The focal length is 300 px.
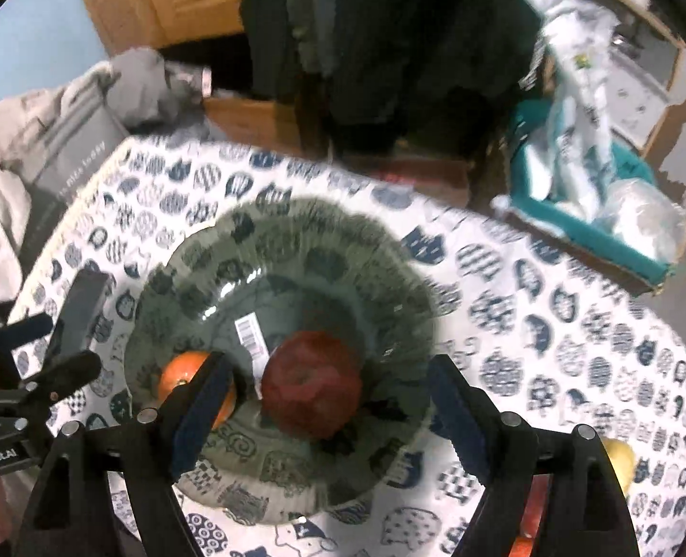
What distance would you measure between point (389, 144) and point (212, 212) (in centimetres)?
54.0

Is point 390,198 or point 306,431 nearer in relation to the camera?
point 306,431

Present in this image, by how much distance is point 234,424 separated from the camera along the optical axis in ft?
0.690

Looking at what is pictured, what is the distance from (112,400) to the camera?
0.211 metres

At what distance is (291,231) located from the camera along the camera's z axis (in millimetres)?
277

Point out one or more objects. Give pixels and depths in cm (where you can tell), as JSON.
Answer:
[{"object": "clear glass bowl", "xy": [293, 220]}, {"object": "dark red apple", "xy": [312, 392], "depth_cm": 16.4}, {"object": "yellow fruit", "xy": [619, 459]}]

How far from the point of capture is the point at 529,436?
63 mm

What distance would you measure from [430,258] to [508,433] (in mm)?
198

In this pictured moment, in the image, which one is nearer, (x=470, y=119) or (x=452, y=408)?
(x=452, y=408)

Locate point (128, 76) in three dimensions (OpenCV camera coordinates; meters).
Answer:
(-0.494, -0.480, 0.428)

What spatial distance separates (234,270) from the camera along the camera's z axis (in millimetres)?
272

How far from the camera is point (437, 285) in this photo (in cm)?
23.9

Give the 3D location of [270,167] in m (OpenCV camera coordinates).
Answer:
(-0.077, -0.120, 0.298)

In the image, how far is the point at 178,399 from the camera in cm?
7.7

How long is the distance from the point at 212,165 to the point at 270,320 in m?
0.209

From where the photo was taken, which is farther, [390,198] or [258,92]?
[258,92]

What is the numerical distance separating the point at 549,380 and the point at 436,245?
160 mm

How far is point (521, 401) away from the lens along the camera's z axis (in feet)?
0.614
